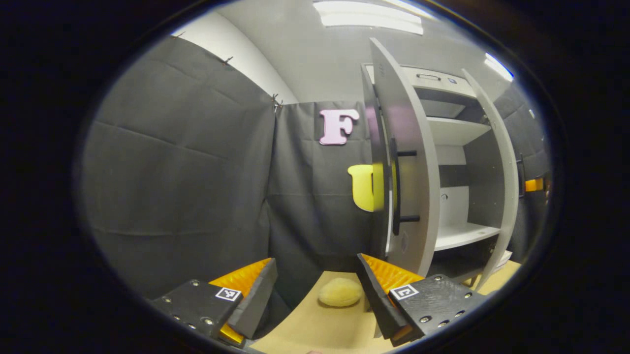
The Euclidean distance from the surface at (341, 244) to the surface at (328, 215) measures 0.223 meters.
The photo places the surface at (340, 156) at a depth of 0.983 meters.
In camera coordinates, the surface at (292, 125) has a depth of 1.103 meters.
